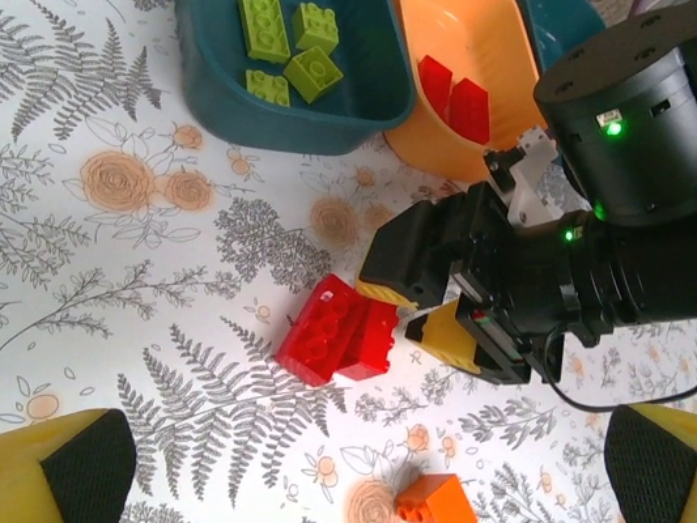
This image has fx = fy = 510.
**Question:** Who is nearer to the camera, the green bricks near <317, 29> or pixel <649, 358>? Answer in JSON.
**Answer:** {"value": "green bricks near <317, 29>"}

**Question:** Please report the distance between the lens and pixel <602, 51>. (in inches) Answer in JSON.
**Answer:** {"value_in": 7.2}

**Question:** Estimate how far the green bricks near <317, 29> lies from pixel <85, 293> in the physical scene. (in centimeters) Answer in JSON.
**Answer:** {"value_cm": 26.5}

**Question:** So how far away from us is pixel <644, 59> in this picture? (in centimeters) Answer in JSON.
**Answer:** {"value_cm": 16.0}

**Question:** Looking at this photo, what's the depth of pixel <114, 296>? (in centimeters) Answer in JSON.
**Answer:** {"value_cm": 27.9}

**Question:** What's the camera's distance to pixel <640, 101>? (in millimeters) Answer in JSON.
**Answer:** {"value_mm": 160}

